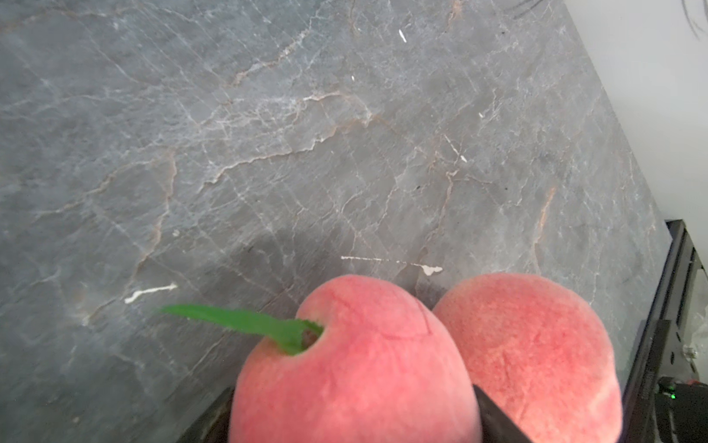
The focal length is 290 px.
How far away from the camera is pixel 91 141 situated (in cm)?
10.3

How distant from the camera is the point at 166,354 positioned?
9.9cm

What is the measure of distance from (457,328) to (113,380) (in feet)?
0.413

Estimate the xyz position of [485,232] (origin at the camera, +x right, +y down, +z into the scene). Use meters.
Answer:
(0.091, 0.008, 0.203)

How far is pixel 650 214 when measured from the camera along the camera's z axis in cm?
38.0

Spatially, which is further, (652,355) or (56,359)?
(652,355)

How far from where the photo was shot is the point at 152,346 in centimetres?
9.7

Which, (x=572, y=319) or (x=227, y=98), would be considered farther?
(x=227, y=98)

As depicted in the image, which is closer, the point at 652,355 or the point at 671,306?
the point at 652,355

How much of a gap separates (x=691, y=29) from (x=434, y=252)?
470mm

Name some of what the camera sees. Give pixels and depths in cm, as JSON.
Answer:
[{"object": "pink-red peach", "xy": [342, 358], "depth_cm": 6.7}]

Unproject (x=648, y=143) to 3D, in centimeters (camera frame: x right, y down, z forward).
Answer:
(42.1, -10.3, 42.6)

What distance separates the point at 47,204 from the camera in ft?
0.306

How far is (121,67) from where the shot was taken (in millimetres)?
114

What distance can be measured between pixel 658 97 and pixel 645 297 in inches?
10.50

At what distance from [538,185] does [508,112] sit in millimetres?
64

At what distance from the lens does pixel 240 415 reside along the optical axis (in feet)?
0.223

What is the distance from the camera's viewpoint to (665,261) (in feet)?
1.227
